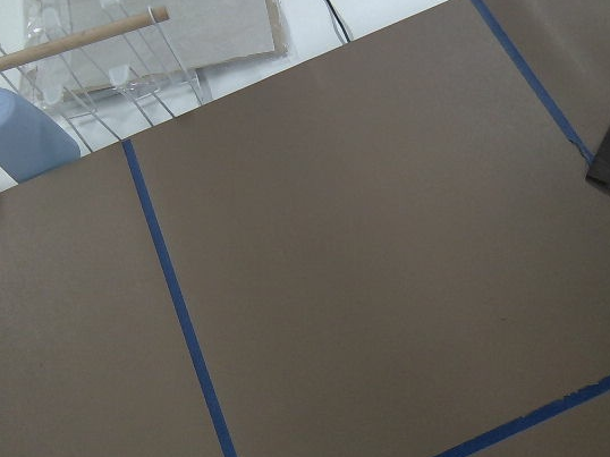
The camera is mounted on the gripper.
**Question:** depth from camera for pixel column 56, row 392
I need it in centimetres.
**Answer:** 47.9 centimetres.

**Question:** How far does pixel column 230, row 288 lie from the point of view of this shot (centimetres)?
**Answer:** 49.2 centimetres.

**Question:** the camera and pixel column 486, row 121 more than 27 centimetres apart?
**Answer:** Yep

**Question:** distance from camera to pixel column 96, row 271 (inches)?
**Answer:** Somewhere near 20.2 inches.

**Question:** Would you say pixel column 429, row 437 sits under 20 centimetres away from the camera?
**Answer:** Nope

